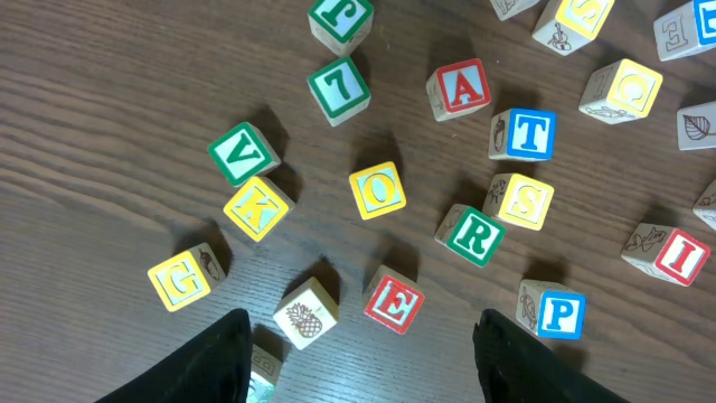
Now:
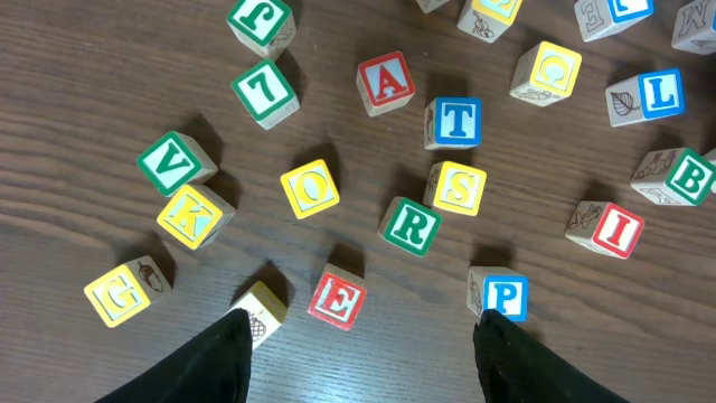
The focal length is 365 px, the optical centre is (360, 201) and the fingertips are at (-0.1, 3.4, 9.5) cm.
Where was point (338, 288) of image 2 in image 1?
[397, 292]
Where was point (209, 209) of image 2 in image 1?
[276, 203]
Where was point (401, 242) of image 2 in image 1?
[463, 251]
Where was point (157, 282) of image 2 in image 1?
[214, 270]
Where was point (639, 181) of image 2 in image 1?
[703, 208]
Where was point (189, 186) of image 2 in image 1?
[258, 178]
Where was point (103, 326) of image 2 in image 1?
[161, 309]
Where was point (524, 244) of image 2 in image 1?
[578, 261]
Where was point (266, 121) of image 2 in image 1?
[338, 119]
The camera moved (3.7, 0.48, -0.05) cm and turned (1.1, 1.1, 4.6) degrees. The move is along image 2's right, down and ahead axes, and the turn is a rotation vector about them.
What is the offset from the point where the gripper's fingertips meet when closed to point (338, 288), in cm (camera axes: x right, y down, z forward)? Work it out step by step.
Same point in image 1: (397, 292)
Lens distortion: small
With the camera's turn undone = (397, 292) rotated by (-1.1, -1.1, -4.6) degrees = (398, 296)
Shift in x = 398 - 338 = 60 px
Pixels from centre = 398 - 360 = 38 px
Depth = (focal length · move right - pixels from centre · move ahead) / shift = (365 · 3.7 - 38 · (-0.05)) / 60 = (1350.5 - (-1.9)) / 60 = 1352.4 / 60 = 22.5 cm
Right of the camera = (x - centre x) · depth / focal length = (338 - 360) · 22.5 / 365 = -1.4 cm
Down from the camera = (y - centre y) · depth / focal length = (288 - 201) · 22.5 / 365 = 5.4 cm
From the fingertips = (right, down, depth) - fingertips = (-1.4, 5.4, 22.5) - (-0.1, 3.4, 9.5) = (-1.3, 2.0, 13.0) cm
If I closed now, would that point be between the fingertips? no
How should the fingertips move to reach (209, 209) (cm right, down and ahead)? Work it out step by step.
Same point in image 1: (276, 203)
Lens distortion: small
With the camera's turn undone = (276, 203) rotated by (-1.1, -1.1, -4.6) degrees = (269, 217)
Shift in x = 269 - 209 = 60 px
Pixels from centre = 269 - 360 = -91 px
Depth = (focal length · move right - pixels from centre · move ahead) / shift = (365 · 3.7 - (-91) · (-0.05)) / 60 = (1350.5 - 4.55) / 60 = 1345.95 / 60 = 22.4 cm
Right of the camera = (x - centre x) · depth / focal length = (209 - 360) · 22.4 / 365 = -9.3 cm
Down from the camera = (y - centre y) · depth / focal length = (209 - 201) · 22.4 / 365 = 0.5 cm
From the fingertips = (right, down, depth) - fingertips = (-9.3, 0.5, 22.4) - (-0.1, 3.4, 9.5) = (-9.2, -2.9, 12.9) cm
If I closed now, would that point be between the fingertips? no
